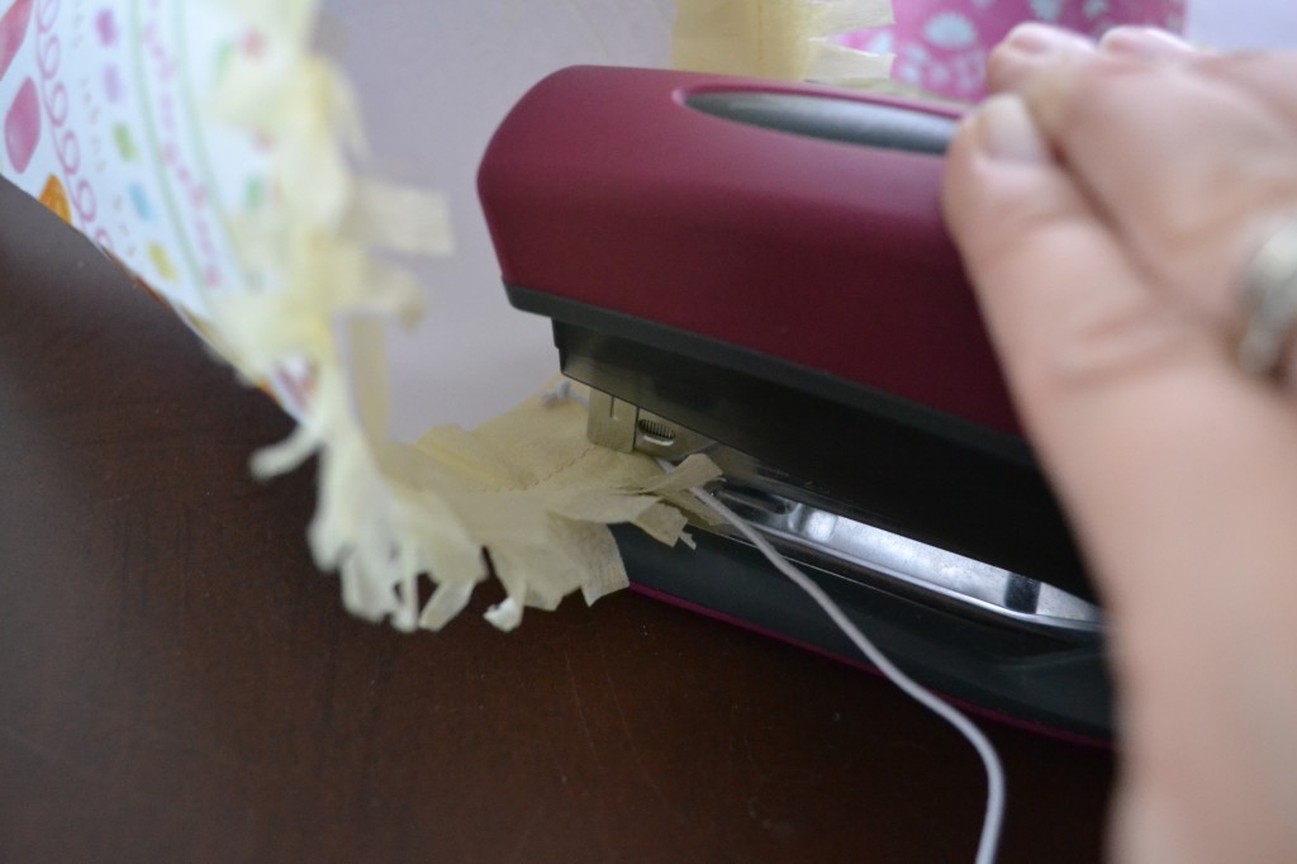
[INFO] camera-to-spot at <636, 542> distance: 211 mm.
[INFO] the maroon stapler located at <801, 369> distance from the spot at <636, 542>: 51 mm.
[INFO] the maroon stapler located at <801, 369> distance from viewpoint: 171 mm.
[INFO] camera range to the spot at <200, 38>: 141 mm.
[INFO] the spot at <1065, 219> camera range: 142 mm.
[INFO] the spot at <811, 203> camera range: 161 mm.
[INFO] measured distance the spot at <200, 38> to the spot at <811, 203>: 67 mm.
